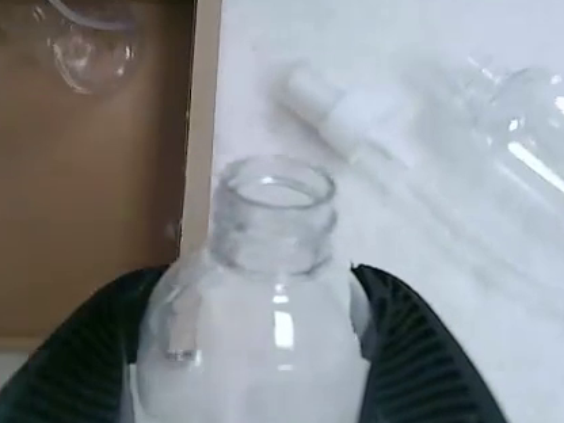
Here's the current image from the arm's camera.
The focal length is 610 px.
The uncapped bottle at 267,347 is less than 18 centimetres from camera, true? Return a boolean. true
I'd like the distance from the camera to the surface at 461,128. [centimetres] Roughly 24.4 centimetres from the viewpoint.
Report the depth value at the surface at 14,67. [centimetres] 27.9 centimetres or so.
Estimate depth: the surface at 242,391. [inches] Depth: 4.3 inches.
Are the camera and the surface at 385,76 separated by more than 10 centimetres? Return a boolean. true
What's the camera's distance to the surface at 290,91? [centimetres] Around 25.0 centimetres.
